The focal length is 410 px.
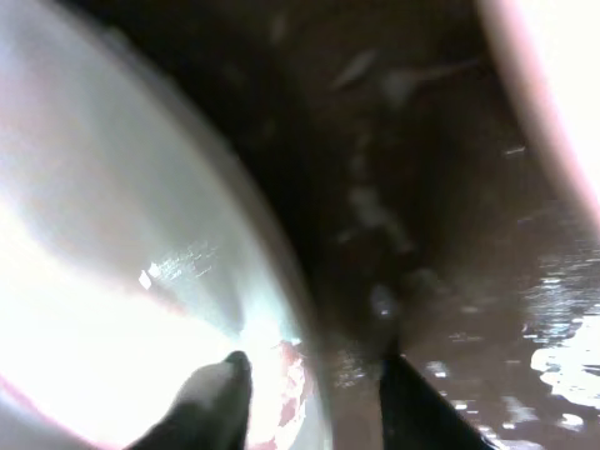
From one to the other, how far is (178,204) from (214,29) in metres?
0.037

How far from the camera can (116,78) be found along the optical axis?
0.082 metres

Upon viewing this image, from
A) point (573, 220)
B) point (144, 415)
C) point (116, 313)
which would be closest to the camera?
point (573, 220)

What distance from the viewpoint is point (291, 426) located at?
11.2cm

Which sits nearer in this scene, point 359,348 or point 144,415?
point 359,348

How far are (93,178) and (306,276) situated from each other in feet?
0.178

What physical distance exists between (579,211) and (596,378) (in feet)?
0.119

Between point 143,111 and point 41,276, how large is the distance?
6.6cm

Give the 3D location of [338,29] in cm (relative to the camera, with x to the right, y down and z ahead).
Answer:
(0.6, -3.2, 6.6)

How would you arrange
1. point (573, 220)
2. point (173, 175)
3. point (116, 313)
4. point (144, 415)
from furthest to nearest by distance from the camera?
point (144, 415) > point (116, 313) > point (173, 175) > point (573, 220)

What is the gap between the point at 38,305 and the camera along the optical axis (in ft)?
0.408

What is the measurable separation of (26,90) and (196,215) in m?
0.046

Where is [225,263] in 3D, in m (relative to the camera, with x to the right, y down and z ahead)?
(-0.017, 0.009, 0.093)

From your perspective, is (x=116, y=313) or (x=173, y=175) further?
(x=116, y=313)

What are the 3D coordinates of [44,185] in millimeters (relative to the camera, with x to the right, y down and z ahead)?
(-63, -10, 101)

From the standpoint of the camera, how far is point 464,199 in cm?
7.1

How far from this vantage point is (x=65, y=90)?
0.087 meters

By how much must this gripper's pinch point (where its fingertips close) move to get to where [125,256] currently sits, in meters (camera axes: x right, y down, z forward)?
(-0.047, -0.027, 0.008)

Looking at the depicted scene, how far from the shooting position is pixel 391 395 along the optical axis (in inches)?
3.16

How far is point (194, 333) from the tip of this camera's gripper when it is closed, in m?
0.033

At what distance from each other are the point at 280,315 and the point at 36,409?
4.75 inches

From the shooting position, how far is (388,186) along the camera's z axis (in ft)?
0.247

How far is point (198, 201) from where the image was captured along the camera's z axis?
0.089m

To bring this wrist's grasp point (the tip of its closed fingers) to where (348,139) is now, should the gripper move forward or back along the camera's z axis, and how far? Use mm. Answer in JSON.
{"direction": "back", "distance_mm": 21}

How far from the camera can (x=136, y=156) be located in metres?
0.089

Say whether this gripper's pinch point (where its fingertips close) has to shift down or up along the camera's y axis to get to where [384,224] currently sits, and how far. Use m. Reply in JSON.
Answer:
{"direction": "up", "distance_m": 0.035}

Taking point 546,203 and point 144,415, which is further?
point 144,415
